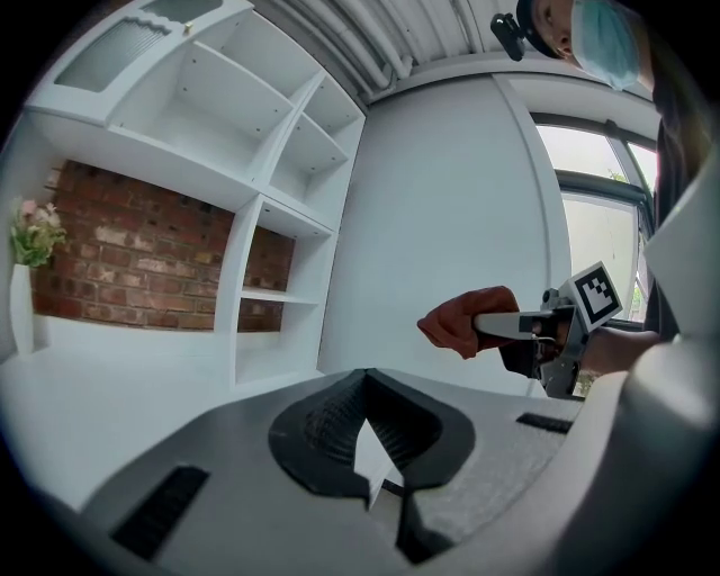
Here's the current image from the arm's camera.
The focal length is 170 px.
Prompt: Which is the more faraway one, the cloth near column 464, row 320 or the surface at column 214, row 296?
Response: surface at column 214, row 296

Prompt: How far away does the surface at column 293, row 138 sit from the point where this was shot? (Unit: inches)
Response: 19.5

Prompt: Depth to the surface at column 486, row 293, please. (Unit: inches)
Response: 7.8

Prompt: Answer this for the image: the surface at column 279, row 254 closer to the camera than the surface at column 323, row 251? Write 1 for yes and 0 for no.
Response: 0

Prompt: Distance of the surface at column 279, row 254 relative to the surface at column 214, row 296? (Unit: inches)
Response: 13.1

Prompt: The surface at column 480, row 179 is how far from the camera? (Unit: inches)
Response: 24.0

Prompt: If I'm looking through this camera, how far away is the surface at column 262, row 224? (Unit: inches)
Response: 21.4

